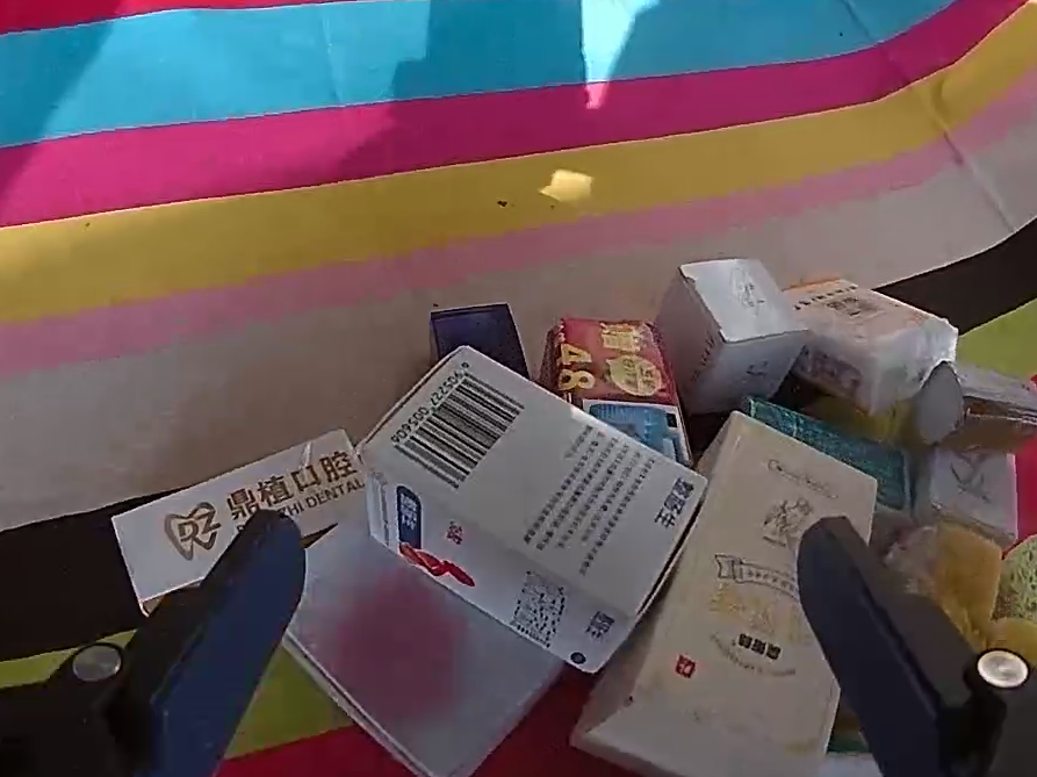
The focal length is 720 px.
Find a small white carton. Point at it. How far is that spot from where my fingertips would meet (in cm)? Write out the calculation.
Where the fingertips would meet: pixel (549, 520), depth ≈ 13.1 cm
Small white carton: pixel (545, 515), depth ≈ 14.1 cm
Forward = object depth − fingertip depth = 14.1 − 13.1 = 1.0 cm
Right of the fingertips ≈ -0.1 cm
Down from the fingertips ≈ 0.2 cm
Distance = √(forward² + right² + down²) = √(1.0² + (-0.1)² + 0.2²) = 1.0 cm
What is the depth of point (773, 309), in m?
0.25
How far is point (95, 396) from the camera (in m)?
0.21
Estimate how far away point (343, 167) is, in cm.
30.2
